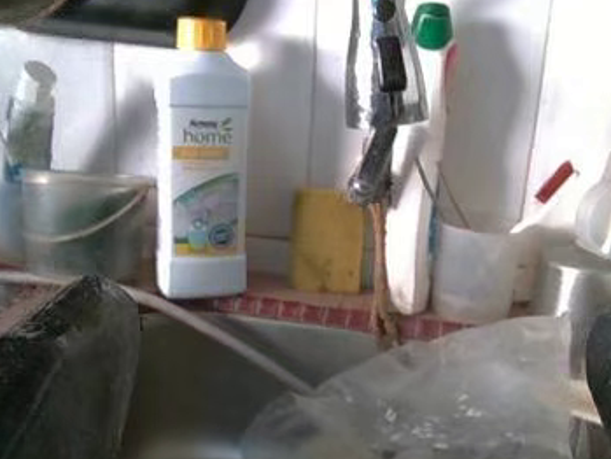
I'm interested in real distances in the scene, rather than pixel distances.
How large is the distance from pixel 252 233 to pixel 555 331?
0.303 meters

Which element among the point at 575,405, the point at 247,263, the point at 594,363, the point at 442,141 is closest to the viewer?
the point at 594,363

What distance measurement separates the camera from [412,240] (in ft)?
1.851

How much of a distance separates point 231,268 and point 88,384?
0.516 meters

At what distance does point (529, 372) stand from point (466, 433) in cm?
5.9

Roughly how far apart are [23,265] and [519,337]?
1.458 feet

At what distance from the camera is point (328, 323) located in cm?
57.8

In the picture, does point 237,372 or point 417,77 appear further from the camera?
point 237,372

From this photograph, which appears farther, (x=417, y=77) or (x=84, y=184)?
(x=84, y=184)

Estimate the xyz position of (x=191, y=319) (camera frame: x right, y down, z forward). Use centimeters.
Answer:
(-9.3, 7.4, 57.6)

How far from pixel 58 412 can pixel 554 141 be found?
0.569 m

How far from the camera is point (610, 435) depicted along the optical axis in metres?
0.096

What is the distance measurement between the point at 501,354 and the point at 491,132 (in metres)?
0.208

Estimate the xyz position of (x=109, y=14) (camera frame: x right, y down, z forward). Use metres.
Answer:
(-0.165, -0.180, 0.610)

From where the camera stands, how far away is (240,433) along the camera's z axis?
606mm

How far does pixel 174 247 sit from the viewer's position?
0.576m

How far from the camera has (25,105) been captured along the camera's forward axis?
1.971 ft

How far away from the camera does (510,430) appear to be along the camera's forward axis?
1.266ft

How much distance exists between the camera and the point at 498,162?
596mm

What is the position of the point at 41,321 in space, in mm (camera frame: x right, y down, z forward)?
(-30, 10, 79)

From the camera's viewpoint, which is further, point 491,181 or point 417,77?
point 491,181

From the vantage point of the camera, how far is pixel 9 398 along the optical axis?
65mm

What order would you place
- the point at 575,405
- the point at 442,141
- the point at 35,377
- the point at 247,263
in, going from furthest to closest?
the point at 247,263 > the point at 442,141 > the point at 575,405 > the point at 35,377
